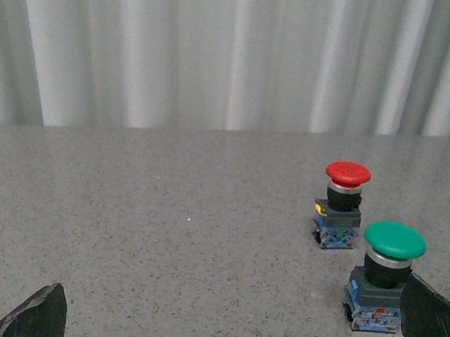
**Question:** Tell me how far into the scene the red button at [349, 173] sits, measured from the camera.
**Answer:** 34.3 cm, roughly.

**Question:** The green button at [393, 243] — how far ahead of the fingertips along the approach axis?
**Answer:** Around 12.9 cm forward.

**Question:** Should the jaws be shifted right to match up with the red button at [349, 173]? Reply YES or NO.
**Answer:** YES

